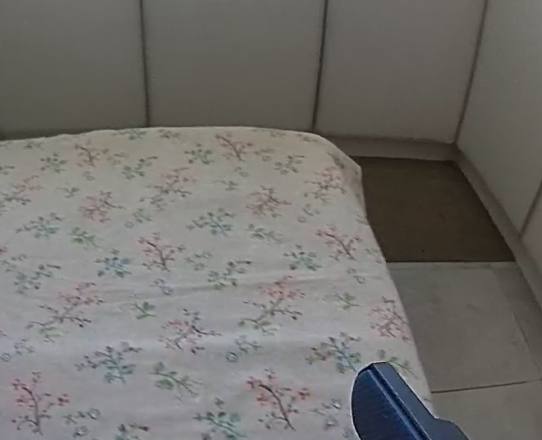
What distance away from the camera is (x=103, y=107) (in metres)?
1.135

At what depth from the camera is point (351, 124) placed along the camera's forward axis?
4.068 feet

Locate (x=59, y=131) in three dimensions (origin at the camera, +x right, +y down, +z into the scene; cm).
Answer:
(-51.7, -22.3, 115.9)

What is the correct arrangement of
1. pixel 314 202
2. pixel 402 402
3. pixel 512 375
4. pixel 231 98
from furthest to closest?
pixel 231 98, pixel 512 375, pixel 314 202, pixel 402 402

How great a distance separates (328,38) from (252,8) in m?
0.187

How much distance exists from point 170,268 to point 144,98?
72.7 centimetres

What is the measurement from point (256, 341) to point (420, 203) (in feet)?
2.873

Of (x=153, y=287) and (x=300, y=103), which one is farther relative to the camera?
(x=300, y=103)

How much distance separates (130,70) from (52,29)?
203mm

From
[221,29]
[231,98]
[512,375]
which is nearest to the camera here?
[512,375]

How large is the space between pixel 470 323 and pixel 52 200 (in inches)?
30.96

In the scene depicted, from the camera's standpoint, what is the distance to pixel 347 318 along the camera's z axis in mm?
486

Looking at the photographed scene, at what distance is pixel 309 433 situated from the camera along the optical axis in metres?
0.384

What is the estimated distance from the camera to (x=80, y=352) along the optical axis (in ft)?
1.358

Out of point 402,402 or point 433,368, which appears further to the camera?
point 433,368

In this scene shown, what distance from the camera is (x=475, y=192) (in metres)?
1.283

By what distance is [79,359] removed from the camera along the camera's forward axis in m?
0.407

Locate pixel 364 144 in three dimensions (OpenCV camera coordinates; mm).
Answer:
(249, -195, 1300)

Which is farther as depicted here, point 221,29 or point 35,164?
point 221,29

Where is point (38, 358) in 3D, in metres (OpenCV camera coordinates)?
(-0.201, 0.124, 0.399)

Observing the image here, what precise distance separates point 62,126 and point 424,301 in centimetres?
92.8

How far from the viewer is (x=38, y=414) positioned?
35.8 centimetres

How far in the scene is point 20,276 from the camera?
1.565 ft
